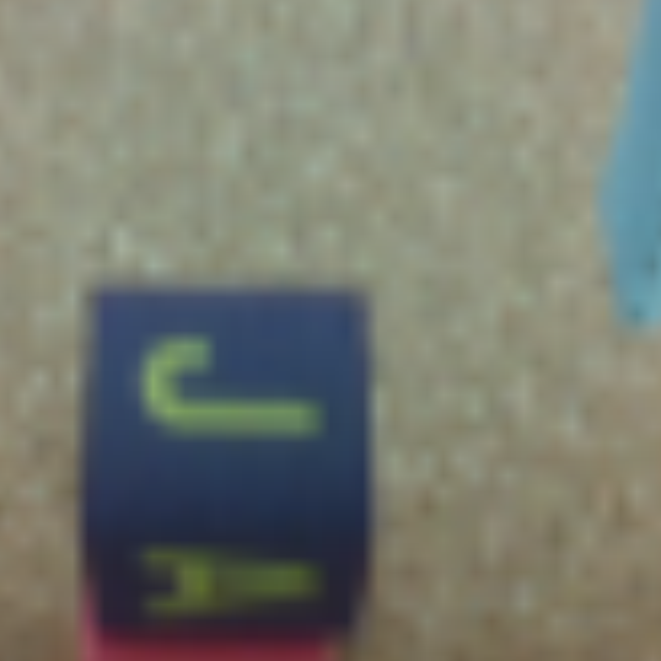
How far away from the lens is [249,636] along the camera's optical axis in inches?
8.66

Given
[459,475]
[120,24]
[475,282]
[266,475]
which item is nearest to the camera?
[266,475]

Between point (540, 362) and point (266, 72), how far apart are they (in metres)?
0.084

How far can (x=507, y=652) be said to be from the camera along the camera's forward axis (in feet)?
0.877

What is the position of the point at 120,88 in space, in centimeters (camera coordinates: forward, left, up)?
(33.2, 4.1, 4.8)

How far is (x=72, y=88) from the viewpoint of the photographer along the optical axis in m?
0.331

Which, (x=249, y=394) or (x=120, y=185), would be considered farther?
(x=120, y=185)

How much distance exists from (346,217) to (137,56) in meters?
0.058

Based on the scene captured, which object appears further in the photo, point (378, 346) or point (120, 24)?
point (120, 24)

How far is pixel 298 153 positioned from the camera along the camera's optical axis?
1.061 ft

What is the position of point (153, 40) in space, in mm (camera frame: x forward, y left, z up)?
(339, 36, 59)

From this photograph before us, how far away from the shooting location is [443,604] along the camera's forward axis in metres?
0.272

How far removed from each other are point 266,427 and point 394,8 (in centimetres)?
16.2

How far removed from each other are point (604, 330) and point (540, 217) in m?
0.027

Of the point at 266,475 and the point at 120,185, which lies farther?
the point at 120,185

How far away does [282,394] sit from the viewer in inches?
8.10

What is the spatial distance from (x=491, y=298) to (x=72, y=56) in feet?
0.326

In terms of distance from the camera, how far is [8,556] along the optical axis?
0.274 meters

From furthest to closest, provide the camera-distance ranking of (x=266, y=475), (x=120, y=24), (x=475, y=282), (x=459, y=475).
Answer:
(x=120, y=24), (x=475, y=282), (x=459, y=475), (x=266, y=475)

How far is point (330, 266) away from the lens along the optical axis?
0.309 meters

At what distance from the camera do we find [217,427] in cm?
20.4

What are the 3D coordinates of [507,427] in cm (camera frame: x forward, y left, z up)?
(29.0, -3.0, -1.6)

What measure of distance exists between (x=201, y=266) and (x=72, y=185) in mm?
31
